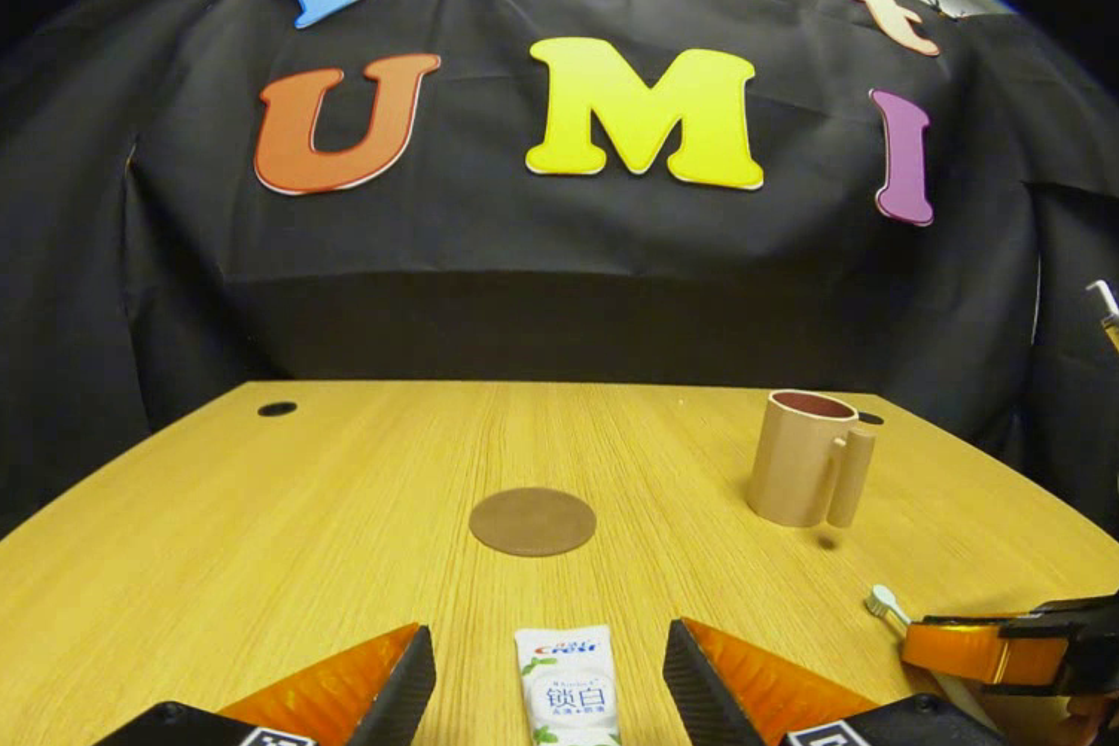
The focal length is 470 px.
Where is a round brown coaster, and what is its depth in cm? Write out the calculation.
Location: (533, 520)
Edges: (469, 521), (594, 521)
Size in the image = 594 - 469 = 125 px
True size ≈ 8.9 cm
Distance = focal length · true size / size in the image = 470 · 8.9 / 125 = 33.5 cm
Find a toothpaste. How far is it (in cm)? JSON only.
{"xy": [566, 664], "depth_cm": 19.4}
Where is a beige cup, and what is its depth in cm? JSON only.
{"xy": [817, 441], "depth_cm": 29.4}
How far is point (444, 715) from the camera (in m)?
0.17
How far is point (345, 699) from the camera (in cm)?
9.3
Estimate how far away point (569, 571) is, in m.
0.28
